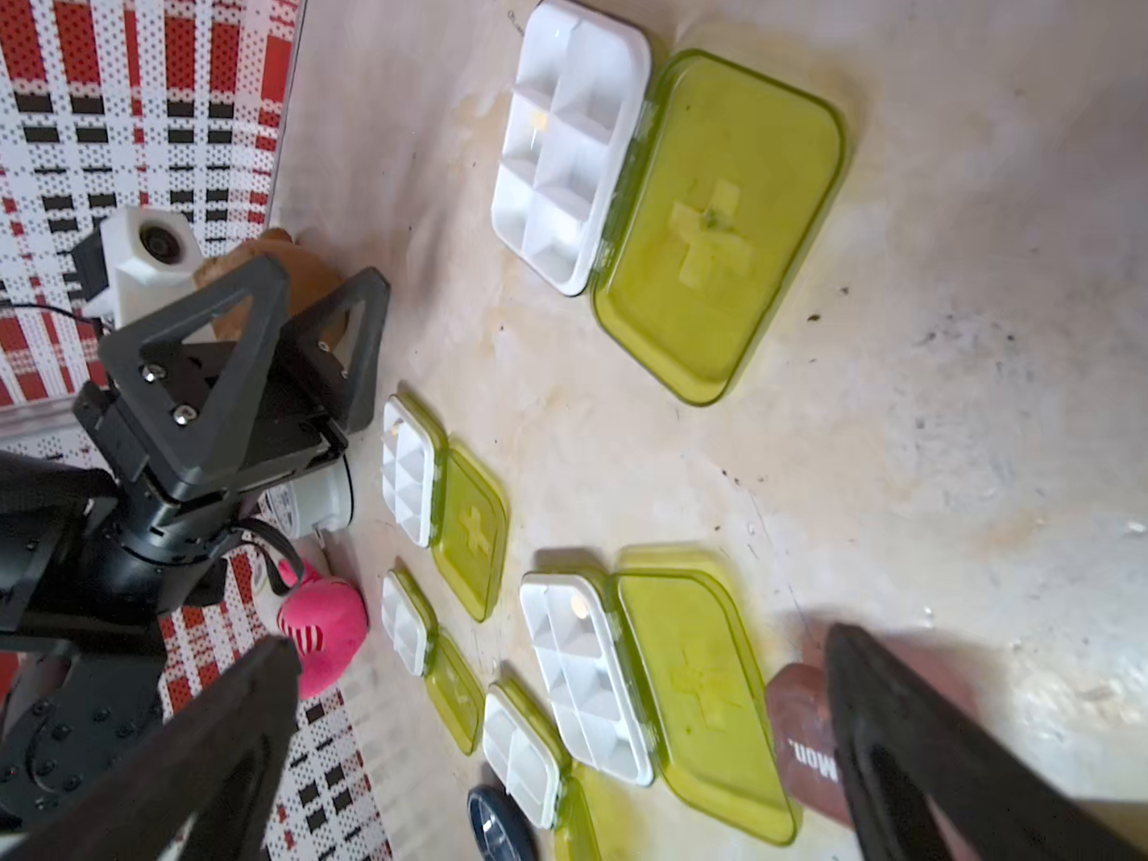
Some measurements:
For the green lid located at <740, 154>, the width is 2.7 inches.
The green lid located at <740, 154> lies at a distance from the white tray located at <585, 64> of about 2.6 inches.
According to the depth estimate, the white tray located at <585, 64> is 7.7 inches from the camera.
